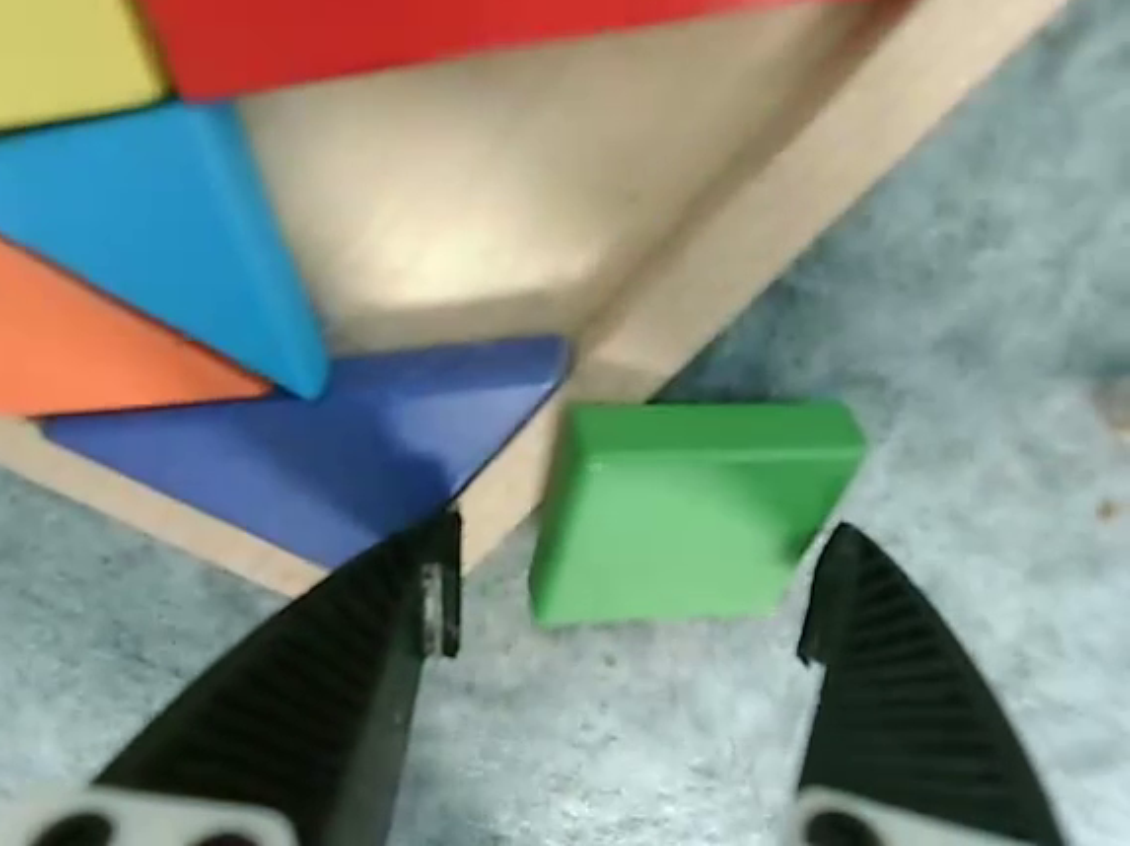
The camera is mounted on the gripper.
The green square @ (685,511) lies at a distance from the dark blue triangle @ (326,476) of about 2in.
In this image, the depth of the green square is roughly 4in.
